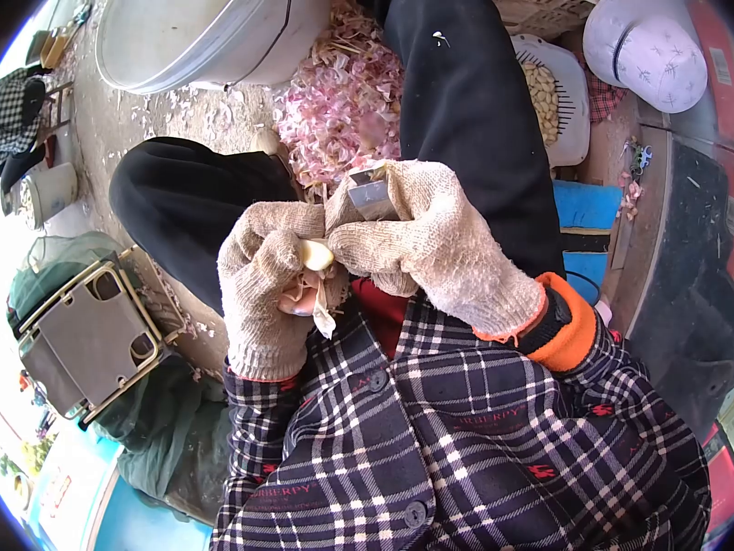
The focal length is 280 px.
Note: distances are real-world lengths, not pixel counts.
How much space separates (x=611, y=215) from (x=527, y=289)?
16.87 inches

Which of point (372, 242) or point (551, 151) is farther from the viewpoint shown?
point (551, 151)

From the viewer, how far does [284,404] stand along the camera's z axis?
0.734 ft

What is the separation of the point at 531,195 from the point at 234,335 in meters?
0.265

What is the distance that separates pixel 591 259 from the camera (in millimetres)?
426

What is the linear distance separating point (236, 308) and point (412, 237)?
116 mm

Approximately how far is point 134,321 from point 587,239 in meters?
1.498

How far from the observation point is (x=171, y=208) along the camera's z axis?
0.227 metres

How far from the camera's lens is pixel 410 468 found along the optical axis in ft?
0.377

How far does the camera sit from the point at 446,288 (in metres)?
0.136

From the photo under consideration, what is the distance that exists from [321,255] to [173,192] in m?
0.202

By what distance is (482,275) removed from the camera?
13.4 centimetres

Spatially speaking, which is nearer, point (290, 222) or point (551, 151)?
point (290, 222)

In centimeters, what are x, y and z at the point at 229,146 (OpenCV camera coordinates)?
(-34.0, -31.8, 58.8)

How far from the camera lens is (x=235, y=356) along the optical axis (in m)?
0.189

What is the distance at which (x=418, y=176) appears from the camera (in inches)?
5.46

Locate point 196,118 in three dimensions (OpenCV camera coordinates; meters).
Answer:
(-0.456, -0.417, 0.564)

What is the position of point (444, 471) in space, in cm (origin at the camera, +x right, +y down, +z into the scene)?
(3.8, 9.7, 11.1)

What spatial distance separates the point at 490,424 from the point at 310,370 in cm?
15.3

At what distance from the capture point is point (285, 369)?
20.7 cm
